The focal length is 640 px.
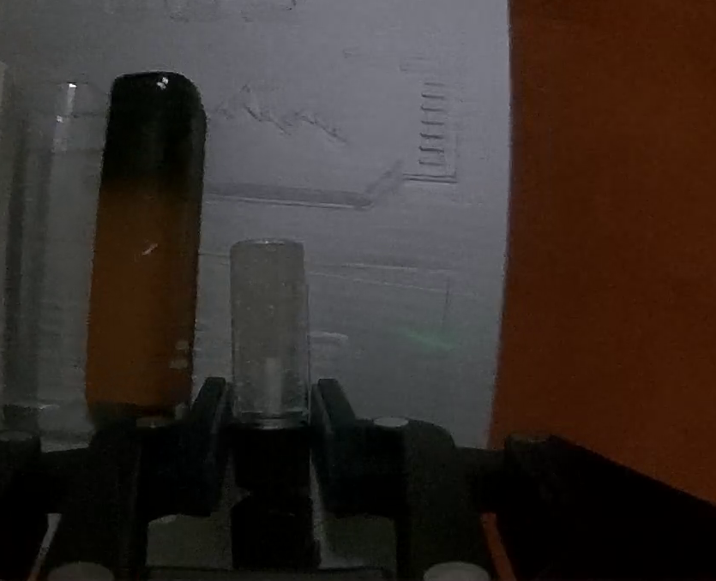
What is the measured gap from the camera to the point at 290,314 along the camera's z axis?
0.475 ft

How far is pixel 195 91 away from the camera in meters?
0.178

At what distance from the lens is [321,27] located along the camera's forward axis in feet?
0.637

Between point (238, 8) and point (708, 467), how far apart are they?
242 mm

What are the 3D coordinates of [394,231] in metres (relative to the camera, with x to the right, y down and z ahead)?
(0.011, -0.017, 0.192)

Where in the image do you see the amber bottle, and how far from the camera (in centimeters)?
[149,242], 16.9 centimeters

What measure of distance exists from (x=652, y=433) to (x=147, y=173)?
0.195 metres

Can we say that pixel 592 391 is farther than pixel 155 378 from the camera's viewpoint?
Yes

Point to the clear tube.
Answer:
(269, 328)

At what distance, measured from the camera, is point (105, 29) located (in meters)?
0.194

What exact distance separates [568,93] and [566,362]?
0.097 metres

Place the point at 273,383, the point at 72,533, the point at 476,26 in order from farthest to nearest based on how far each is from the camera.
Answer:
the point at 476,26 > the point at 273,383 > the point at 72,533

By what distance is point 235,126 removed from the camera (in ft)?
0.632

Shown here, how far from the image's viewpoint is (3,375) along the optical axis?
0.177m

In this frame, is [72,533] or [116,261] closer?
[72,533]

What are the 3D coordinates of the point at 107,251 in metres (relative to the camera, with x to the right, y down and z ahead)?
(-0.069, -0.010, 0.168)

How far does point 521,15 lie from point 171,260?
0.513 ft

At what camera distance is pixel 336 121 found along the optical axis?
19.3cm

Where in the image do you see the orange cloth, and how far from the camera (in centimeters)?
(702, 140), 22.5 centimeters

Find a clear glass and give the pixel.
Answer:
(46, 260)

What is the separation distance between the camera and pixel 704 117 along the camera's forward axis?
22.5 cm
